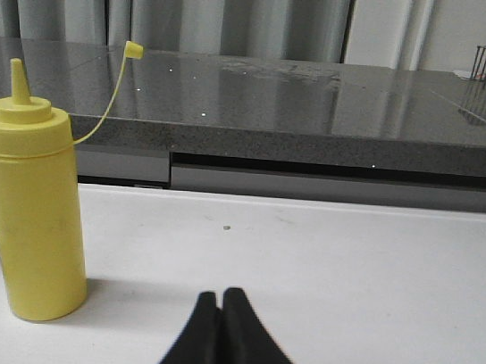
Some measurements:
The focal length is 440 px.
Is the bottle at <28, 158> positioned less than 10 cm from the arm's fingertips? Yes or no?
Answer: No
